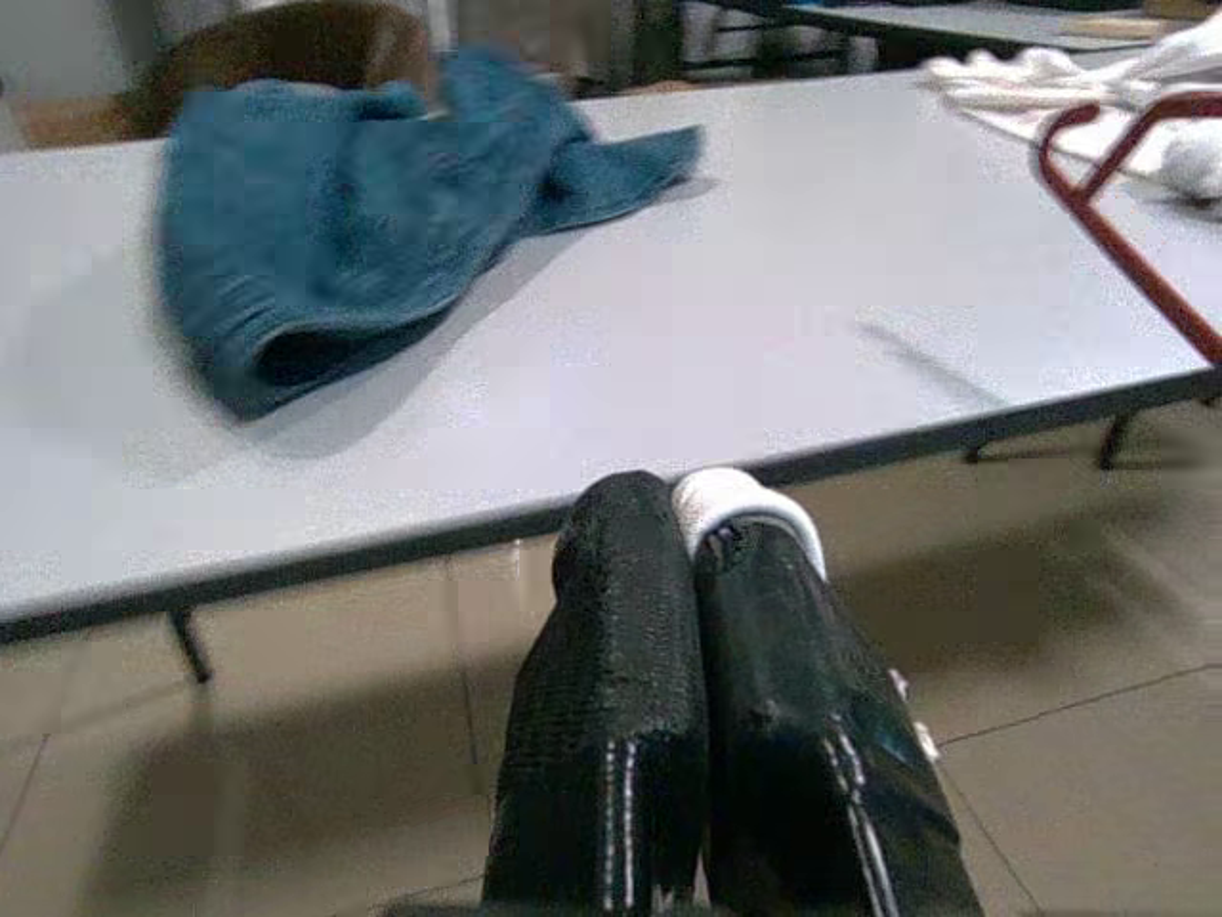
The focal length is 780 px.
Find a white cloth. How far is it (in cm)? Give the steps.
Location: (711, 497)
Endpoints: (672, 506), (815, 529)
Apparent span = √((815 − 672)² + (529 − 506)²) = 145 px
Actual span ≈ 1.6 cm
Distance = focal length × actual span / apparent span = 780 × 1.6 / 145 = 8.6 cm
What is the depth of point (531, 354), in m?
0.341
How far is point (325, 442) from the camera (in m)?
0.291
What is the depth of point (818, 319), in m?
0.362
